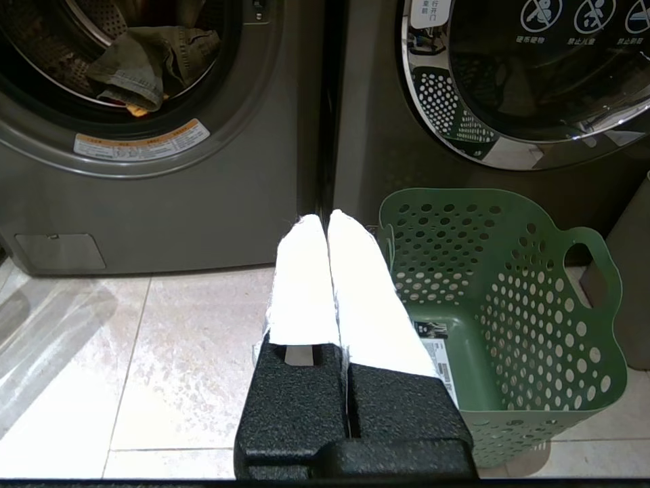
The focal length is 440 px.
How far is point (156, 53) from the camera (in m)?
0.78
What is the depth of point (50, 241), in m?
0.91
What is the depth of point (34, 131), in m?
0.75
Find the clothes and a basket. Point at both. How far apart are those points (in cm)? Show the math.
Clothes: at (145, 60), depth ≈ 77.1 cm
Basket: at (504, 305), depth ≈ 78.5 cm
Gap across the image ≈ 78.1 cm
Depth gap = 78.5 − 77.1 = 1.4 cm
Straight-line distance = √(gap across the image² + depth gap²) = √(78.1² + 1.4²) = 78.1 cm
